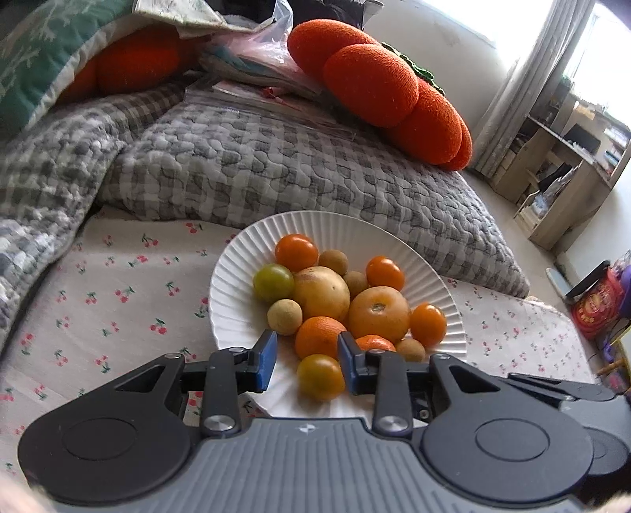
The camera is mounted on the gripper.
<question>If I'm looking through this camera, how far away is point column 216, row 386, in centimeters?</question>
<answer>About 7.7 cm.</answer>
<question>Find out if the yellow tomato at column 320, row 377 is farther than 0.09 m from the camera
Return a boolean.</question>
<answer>True</answer>
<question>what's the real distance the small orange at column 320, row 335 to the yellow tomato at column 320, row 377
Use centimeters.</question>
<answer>About 3.1 cm.</answer>
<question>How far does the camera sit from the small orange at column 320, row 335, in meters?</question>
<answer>About 0.190 m.</answer>
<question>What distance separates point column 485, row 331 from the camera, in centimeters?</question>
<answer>About 30.4 cm.</answer>
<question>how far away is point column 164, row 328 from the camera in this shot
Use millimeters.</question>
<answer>About 203 mm.</answer>
